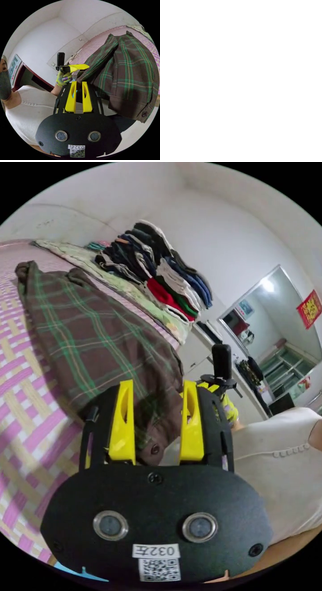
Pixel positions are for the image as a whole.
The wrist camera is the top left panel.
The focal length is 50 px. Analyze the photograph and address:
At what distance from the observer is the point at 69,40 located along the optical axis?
1305mm

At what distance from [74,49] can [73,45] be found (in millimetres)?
172

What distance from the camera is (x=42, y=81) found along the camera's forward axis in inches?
47.52

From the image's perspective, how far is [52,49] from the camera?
1.140 metres

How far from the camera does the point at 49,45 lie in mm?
1052

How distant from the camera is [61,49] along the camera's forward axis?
126.8cm

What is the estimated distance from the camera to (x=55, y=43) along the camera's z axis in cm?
112.0

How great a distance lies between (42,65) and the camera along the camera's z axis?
1121mm

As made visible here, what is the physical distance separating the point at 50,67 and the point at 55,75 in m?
0.301

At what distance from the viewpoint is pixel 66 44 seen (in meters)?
1.301

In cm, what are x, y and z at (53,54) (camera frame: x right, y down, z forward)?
(-81.5, -88.0, 120.3)

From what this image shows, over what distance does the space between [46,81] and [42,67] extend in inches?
18.83

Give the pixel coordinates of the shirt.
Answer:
(126, 78)

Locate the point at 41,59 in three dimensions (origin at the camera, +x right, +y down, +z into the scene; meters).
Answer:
(-1.173, -0.689, 1.053)

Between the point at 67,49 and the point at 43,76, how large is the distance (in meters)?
1.217
